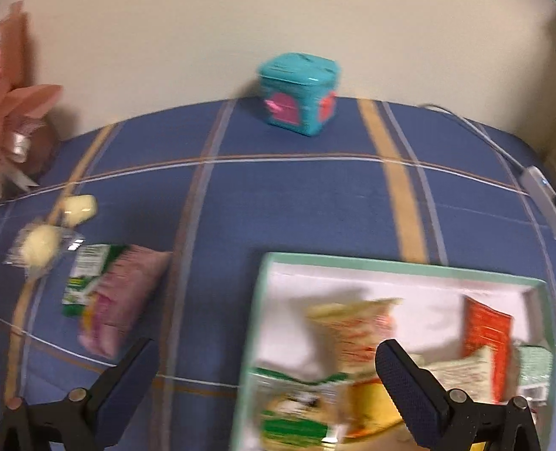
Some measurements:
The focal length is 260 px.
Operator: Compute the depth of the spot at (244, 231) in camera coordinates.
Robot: 22.8 centimeters
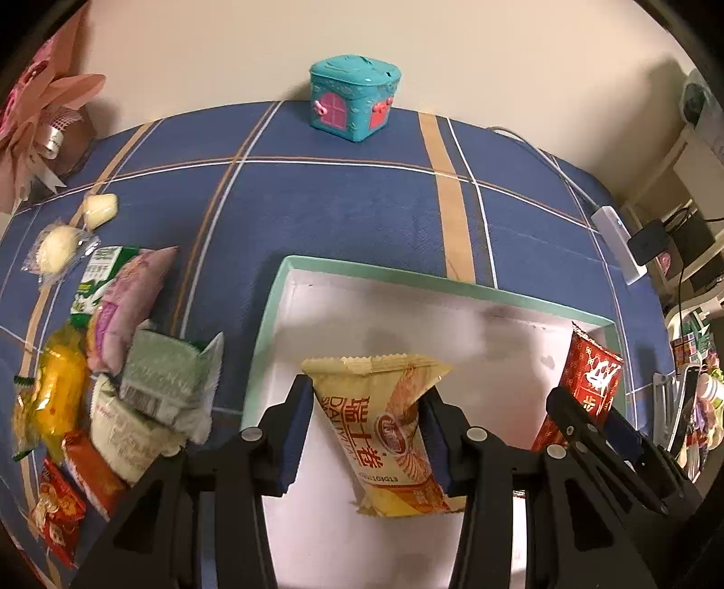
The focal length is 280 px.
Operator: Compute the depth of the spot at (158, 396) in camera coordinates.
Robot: 12.6 centimeters
